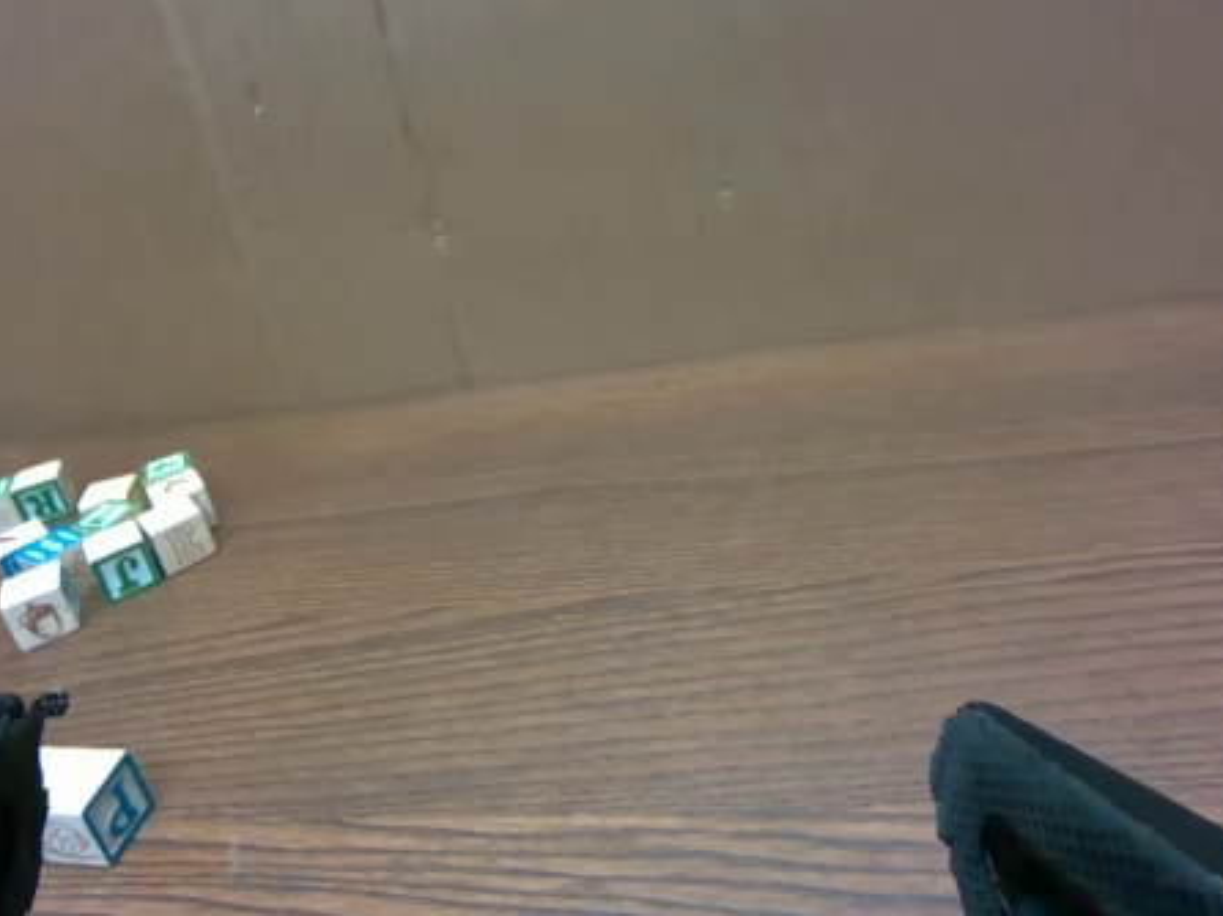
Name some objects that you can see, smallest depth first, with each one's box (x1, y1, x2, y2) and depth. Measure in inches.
- white letter block: [38, 746, 154, 867], 12.6 in
- white letter block: [82, 502, 162, 603], 19.0 in
- white letter block: [137, 496, 217, 576], 19.6 in
- white letter block: [145, 469, 219, 527], 21.1 in
- white letter block: [77, 474, 148, 513], 21.6 in
- white letter block: [8, 461, 74, 521], 23.2 in

